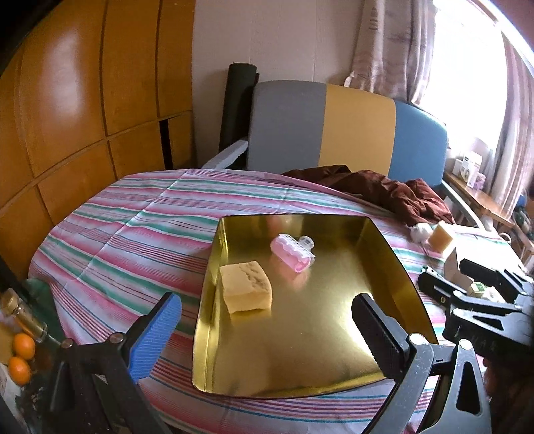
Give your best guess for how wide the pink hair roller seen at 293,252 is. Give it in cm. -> 7.1 centimeters.
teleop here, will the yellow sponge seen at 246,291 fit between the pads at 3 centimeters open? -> No.
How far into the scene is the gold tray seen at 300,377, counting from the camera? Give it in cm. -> 19.0 centimeters.
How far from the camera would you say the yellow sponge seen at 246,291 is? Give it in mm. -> 242 millimeters.
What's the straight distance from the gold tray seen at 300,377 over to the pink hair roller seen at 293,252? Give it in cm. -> 17.7 centimeters.
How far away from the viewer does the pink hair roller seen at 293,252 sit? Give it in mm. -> 304 millimeters.
